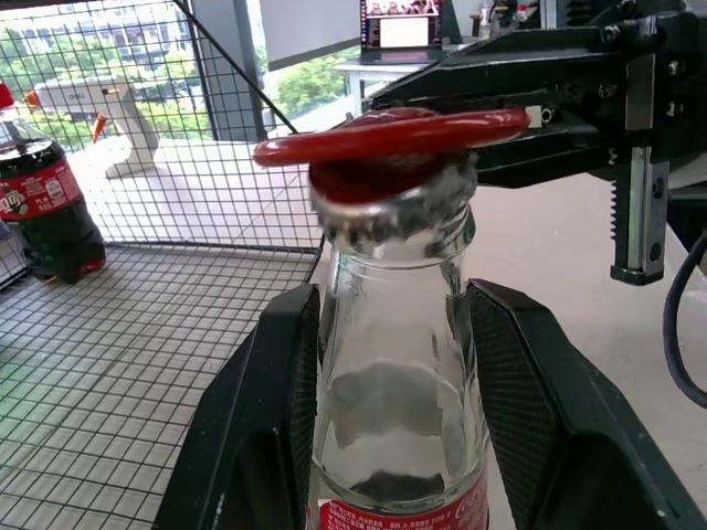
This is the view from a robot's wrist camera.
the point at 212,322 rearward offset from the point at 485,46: 191 millimetres
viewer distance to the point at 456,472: 101 millimetres
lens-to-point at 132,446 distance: 227 millimetres
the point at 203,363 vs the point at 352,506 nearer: the point at 352,506
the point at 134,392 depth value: 256 millimetres
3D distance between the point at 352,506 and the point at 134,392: 206 millimetres
